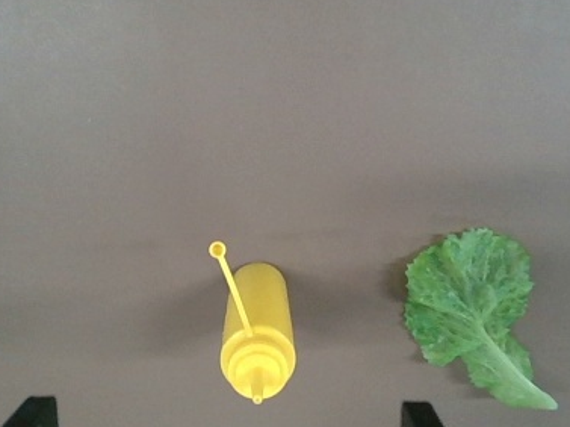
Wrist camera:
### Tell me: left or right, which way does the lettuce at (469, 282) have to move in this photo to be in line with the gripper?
Left

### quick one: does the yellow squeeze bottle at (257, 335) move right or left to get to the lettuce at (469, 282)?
Right

